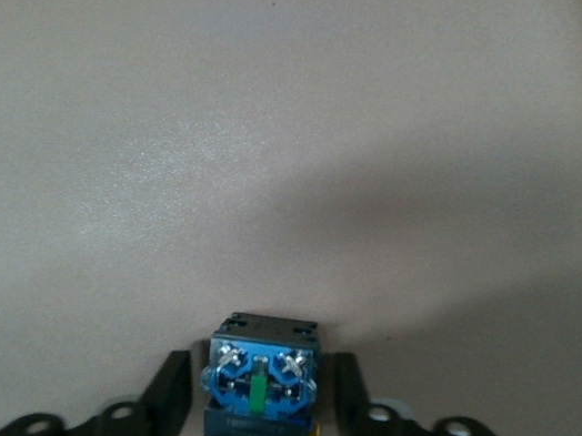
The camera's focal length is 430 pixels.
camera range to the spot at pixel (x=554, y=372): 6.0 inches
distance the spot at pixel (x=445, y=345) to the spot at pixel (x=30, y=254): 6.4 inches
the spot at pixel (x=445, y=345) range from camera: 6.1 inches
